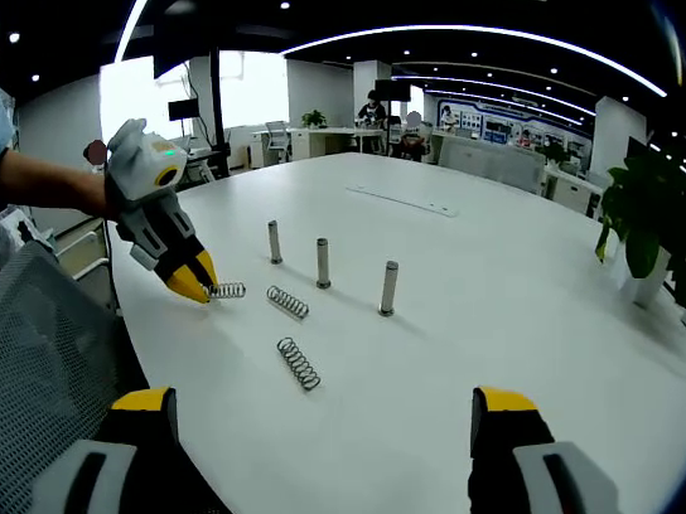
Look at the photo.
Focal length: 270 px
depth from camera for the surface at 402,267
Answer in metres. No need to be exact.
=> 0.35 m
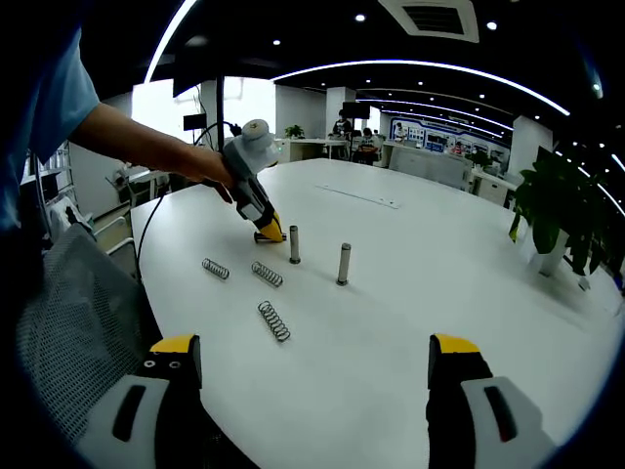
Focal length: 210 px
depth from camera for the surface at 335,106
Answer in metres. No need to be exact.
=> 4.95 m
